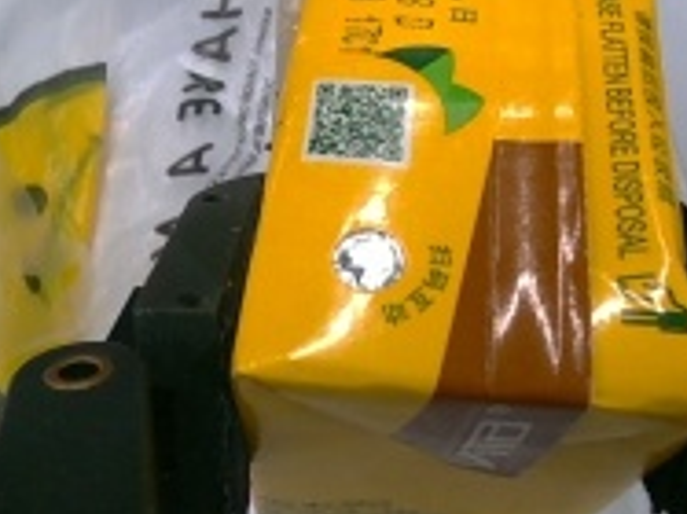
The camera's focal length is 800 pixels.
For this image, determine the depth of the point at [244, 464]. Close to 0.086 m.
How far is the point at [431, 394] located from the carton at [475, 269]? About 0.012 m apart.
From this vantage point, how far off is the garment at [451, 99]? This photo doesn't show any garment.
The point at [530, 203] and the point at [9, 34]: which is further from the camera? The point at [9, 34] is further away.
